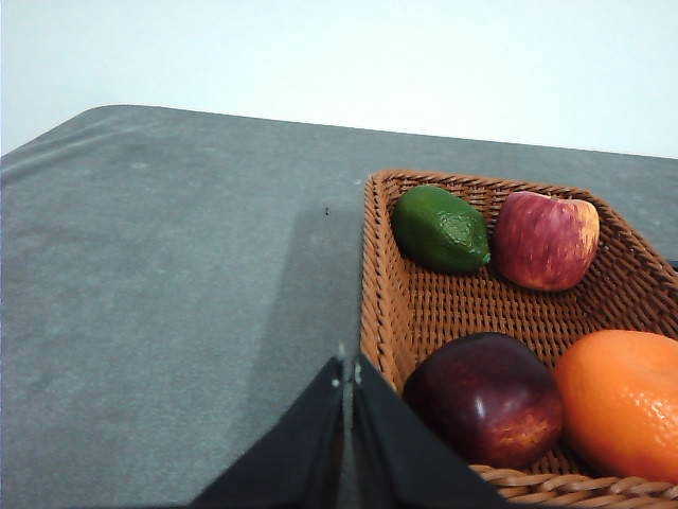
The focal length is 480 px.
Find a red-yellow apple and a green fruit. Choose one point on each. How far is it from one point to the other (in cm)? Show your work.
Red-yellow apple: at (546, 241), depth: about 32.8 cm
Green fruit: at (441, 228), depth: about 35.0 cm
Offset across the image: about 6.8 cm
Depth offset = 35.0 - 32.8 = 2.2 cm
Distance = sqrt(offset across the image^2 + depth offset^2) = sqrt(6.8^2 + 2.2^2) = 7.1 cm
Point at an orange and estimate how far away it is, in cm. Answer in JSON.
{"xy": [620, 401], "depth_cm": 20.6}
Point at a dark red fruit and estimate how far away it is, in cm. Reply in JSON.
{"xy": [485, 399], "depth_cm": 19.6}
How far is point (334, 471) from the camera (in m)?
0.098
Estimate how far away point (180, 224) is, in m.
0.425
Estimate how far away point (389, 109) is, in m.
0.705
